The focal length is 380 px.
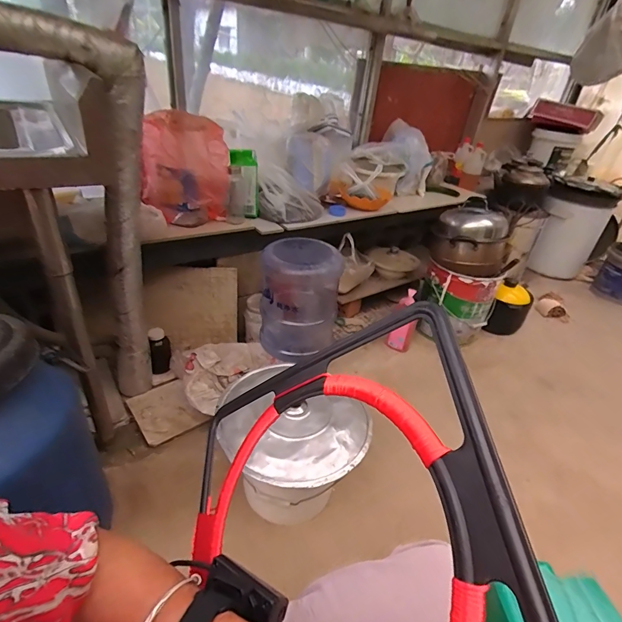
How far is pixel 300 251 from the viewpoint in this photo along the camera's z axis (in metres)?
1.14

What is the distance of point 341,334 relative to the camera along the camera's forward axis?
5.272ft

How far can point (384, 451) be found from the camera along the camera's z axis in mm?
1021

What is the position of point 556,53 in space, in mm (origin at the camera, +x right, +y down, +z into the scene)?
(1367, -1436, 2109)

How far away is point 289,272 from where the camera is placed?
3.434 ft

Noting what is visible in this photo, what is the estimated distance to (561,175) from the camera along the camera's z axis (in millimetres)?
2078

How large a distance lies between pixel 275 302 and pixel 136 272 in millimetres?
394

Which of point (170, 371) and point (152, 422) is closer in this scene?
point (152, 422)

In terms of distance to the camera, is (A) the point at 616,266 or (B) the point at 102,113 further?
(A) the point at 616,266

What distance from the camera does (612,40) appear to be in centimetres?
202.3

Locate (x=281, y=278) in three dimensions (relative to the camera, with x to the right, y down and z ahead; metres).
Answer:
(-0.083, -0.093, 1.073)

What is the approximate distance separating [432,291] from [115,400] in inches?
48.03

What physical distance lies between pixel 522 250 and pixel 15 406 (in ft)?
6.77

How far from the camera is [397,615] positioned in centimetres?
37.3

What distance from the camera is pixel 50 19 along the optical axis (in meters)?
0.72

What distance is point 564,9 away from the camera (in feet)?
6.52

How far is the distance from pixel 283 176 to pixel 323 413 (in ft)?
3.06

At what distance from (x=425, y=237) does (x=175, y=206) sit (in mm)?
1376

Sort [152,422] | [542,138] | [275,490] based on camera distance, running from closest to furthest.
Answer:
[275,490], [152,422], [542,138]

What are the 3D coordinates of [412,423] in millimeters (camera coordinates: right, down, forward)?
(75, 83, 280)

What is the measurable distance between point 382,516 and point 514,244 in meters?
1.52

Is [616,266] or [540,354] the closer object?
[540,354]

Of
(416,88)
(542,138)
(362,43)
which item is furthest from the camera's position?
(542,138)
